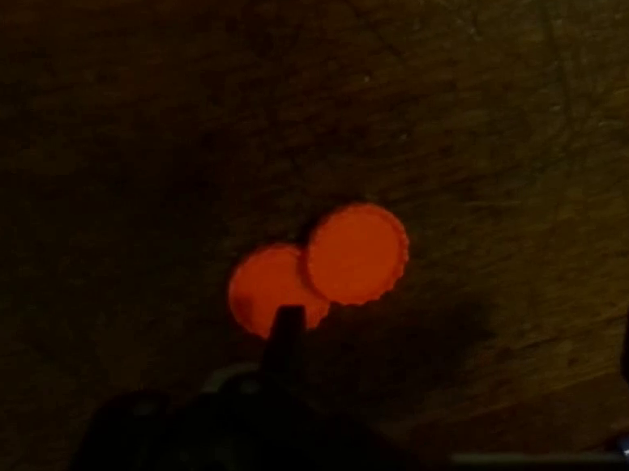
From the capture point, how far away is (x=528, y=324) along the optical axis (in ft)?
0.67

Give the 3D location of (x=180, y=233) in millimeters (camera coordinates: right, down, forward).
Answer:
(-38, 0, 172)

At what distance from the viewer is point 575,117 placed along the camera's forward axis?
6.81 inches

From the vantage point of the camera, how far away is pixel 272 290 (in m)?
0.18

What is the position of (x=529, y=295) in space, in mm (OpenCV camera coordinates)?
(74, 21, 199)

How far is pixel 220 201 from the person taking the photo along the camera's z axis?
0.17 m

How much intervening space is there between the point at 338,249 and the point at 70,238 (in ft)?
0.24

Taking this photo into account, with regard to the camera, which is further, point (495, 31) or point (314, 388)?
point (314, 388)

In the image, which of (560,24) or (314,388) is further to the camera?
(314,388)

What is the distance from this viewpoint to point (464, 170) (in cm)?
17.5

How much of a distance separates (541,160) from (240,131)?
0.09 metres

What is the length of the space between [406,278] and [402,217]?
0.02m

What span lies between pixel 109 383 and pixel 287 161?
9.2 centimetres

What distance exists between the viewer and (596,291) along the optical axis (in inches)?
7.99

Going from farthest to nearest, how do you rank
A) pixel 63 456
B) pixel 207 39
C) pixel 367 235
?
pixel 63 456 → pixel 367 235 → pixel 207 39

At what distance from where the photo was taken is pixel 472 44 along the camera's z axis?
159 mm

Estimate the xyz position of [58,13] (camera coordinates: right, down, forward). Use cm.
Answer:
(-5.9, -5.2, 14.4)

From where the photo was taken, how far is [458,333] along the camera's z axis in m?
0.20

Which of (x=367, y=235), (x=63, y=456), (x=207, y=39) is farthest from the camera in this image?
(x=63, y=456)

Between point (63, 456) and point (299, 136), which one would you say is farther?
point (63, 456)

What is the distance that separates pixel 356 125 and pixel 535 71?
0.05m

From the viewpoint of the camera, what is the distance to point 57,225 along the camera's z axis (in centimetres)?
16.7
